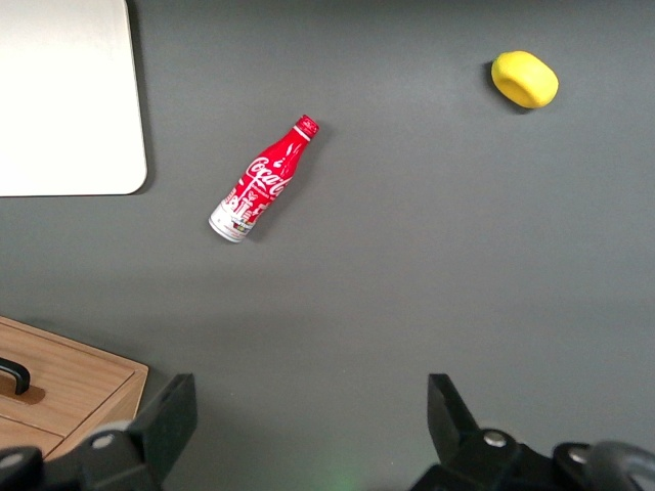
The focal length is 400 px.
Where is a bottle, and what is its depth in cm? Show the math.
Pixel: (267, 176)
Opposite edges: (220, 233), (312, 121)
Span in the image = sqrt((312 - 220)**2 + (233 - 121)**2) = 145 px
True span ~ 18.5 cm
Distance = focal length * true span / span in the image = 400 * 18.5 / 145 = 51.0 cm
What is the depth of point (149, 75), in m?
0.517
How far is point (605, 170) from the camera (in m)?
0.532
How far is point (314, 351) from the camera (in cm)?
59.5
